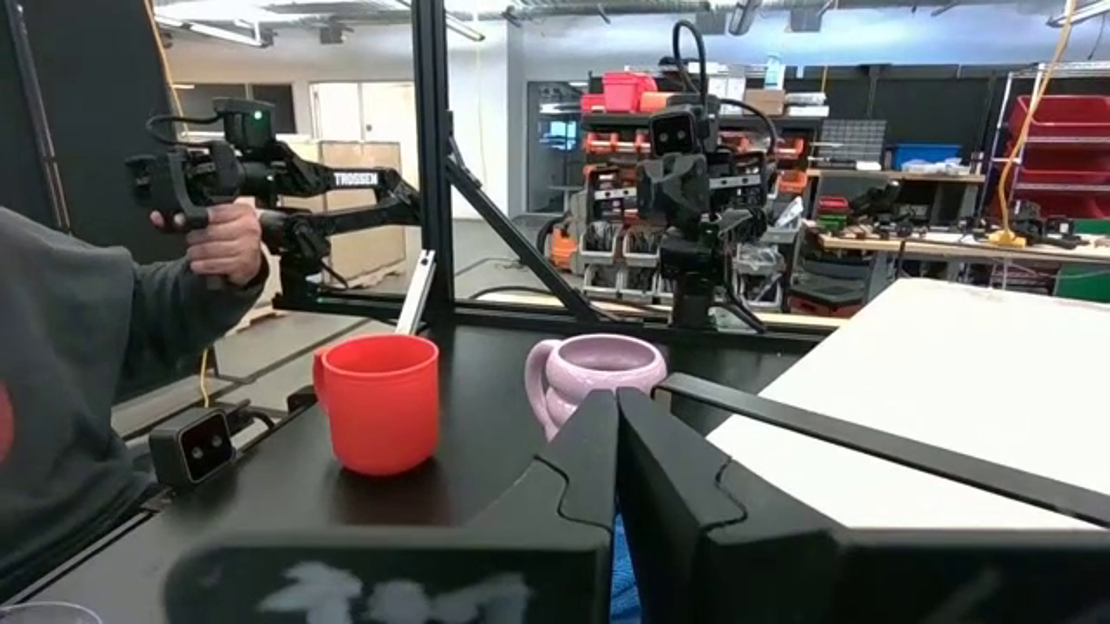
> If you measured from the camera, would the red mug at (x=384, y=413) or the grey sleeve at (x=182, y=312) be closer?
The red mug.
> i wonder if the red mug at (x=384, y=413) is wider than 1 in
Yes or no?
Yes.
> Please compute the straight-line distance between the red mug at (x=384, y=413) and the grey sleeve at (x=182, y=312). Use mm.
Around 303 mm.
